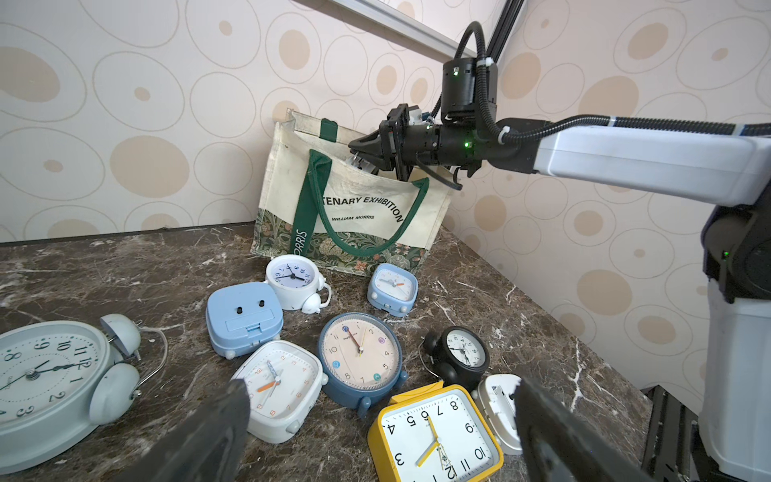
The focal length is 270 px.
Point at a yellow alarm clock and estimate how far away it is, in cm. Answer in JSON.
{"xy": [429, 437], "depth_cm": 32.8}
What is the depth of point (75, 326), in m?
0.280
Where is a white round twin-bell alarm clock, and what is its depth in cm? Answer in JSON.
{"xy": [295, 280], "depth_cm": 45.6}
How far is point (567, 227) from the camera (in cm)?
68.4
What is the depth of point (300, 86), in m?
0.533
